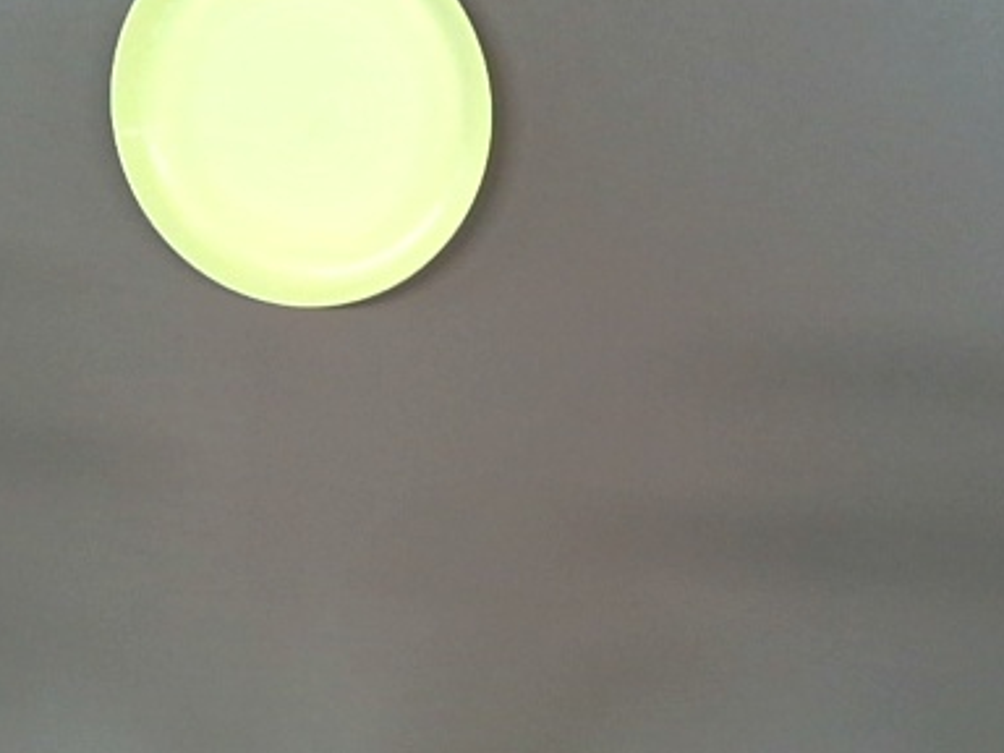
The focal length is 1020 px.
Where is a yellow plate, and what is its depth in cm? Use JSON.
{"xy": [296, 84], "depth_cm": 49.2}
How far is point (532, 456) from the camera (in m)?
0.557
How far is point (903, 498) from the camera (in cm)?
54.9
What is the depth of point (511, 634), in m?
0.595
